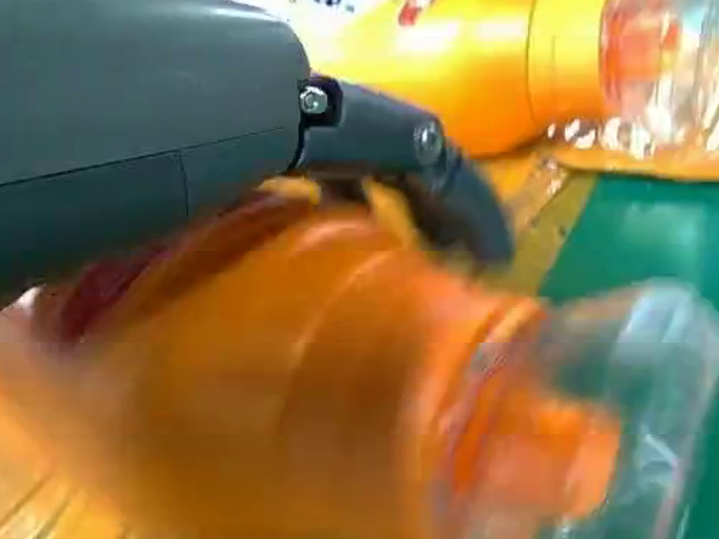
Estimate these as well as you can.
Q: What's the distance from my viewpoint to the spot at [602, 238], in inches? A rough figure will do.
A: Approximately 9 in
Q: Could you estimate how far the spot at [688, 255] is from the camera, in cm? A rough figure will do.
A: Approximately 22 cm
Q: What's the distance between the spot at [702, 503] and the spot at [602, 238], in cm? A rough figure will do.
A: Approximately 12 cm
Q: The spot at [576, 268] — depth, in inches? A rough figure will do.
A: Approximately 9 in
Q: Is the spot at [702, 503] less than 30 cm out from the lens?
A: Yes
